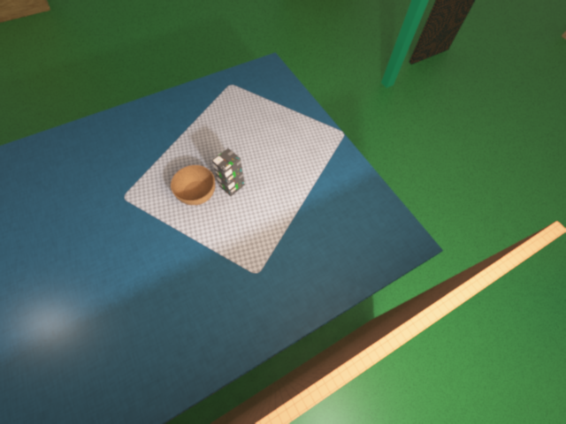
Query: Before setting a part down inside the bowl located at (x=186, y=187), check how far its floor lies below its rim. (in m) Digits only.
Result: 0.048
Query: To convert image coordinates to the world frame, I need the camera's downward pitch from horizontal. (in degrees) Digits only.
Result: 62
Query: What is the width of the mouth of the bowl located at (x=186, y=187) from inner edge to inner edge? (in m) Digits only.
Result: 0.111
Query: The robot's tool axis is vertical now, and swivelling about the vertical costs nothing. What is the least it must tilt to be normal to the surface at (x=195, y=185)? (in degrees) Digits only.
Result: 1
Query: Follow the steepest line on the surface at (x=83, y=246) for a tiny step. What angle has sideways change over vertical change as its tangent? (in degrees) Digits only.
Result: 90
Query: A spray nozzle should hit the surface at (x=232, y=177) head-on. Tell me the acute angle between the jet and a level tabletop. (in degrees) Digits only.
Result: 0
